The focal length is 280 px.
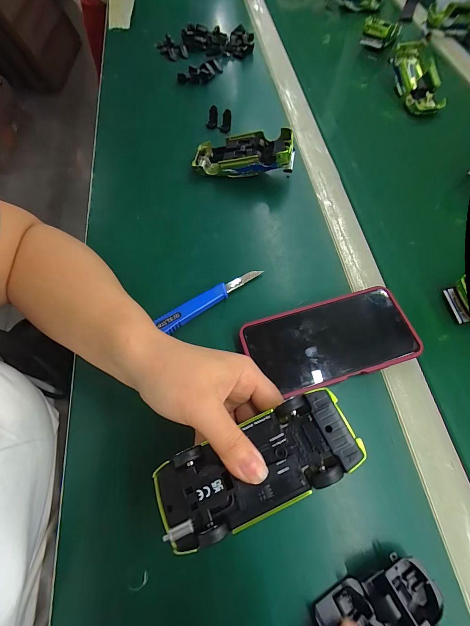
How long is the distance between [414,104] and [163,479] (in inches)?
23.87

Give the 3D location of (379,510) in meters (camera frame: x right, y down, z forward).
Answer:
(0.115, 0.158, 0.226)

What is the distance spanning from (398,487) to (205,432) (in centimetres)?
17.8

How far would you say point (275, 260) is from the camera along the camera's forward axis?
330 millimetres

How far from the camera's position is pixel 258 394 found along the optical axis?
206 millimetres

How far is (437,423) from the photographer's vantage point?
0.839ft

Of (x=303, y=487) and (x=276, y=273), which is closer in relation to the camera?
(x=303, y=487)

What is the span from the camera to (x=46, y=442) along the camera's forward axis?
23.3cm

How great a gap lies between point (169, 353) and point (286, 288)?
16.4 centimetres

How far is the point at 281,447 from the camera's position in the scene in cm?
17.9

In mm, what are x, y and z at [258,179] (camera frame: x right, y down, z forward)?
(32, -184, 391)

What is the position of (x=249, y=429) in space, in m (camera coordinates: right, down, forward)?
(0.010, 0.076, 0.185)

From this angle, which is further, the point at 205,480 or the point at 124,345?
the point at 124,345

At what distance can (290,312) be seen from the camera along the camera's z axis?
28.9 cm

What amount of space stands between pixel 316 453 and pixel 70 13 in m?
2.443

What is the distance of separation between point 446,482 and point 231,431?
0.668 ft

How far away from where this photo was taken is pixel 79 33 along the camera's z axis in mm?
1648

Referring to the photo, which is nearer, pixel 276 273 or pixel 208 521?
pixel 208 521

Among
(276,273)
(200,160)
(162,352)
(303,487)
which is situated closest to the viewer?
(303,487)

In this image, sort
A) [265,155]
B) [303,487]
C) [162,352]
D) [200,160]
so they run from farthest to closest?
[200,160] → [265,155] → [162,352] → [303,487]

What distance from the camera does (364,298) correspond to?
294mm

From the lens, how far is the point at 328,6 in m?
0.633
